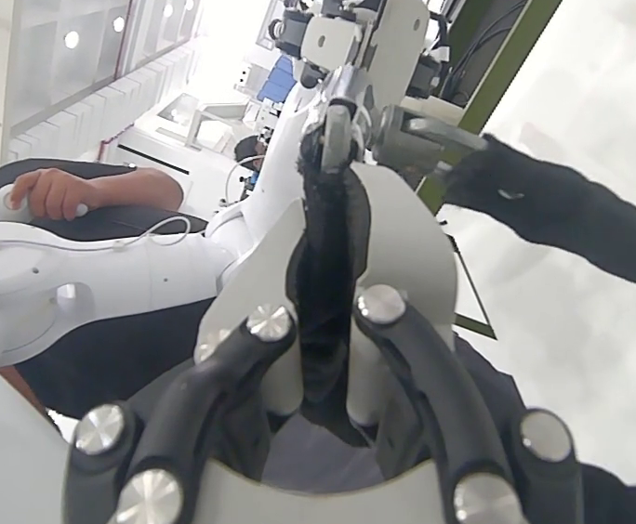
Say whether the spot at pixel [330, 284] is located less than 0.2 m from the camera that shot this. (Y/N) Y
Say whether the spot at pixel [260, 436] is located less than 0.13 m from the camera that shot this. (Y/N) Y
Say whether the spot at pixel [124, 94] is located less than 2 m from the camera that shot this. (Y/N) N
